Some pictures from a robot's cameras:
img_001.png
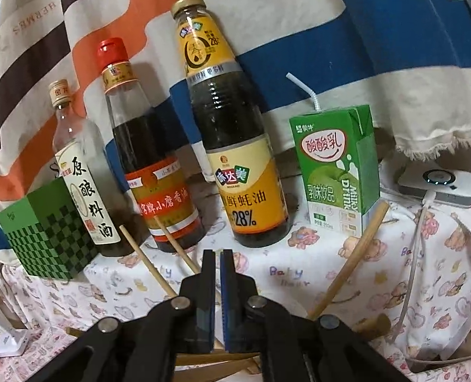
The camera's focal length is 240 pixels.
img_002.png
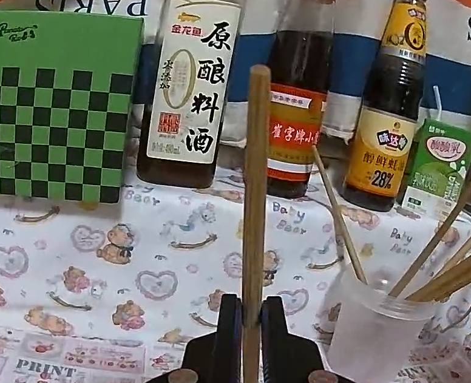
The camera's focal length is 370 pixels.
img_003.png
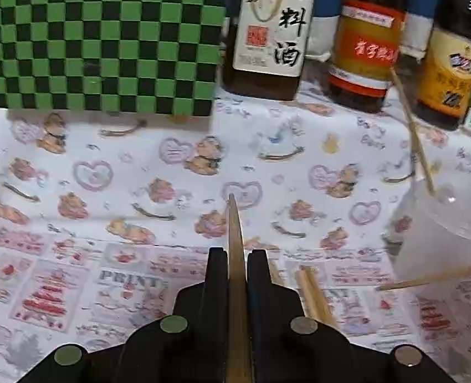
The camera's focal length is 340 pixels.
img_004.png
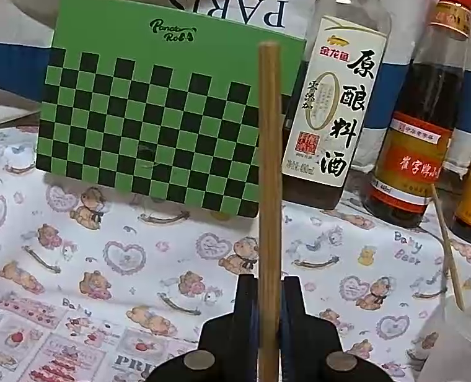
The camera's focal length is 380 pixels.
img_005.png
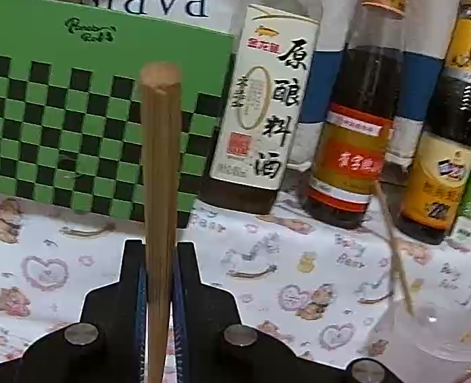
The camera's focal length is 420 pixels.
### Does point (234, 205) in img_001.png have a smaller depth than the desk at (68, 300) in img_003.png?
Yes

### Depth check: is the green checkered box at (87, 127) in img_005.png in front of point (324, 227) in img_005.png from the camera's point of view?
Yes

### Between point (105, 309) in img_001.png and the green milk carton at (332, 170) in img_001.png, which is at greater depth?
Point (105, 309) in img_001.png

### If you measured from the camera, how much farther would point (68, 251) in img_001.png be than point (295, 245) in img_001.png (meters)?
0.048 m

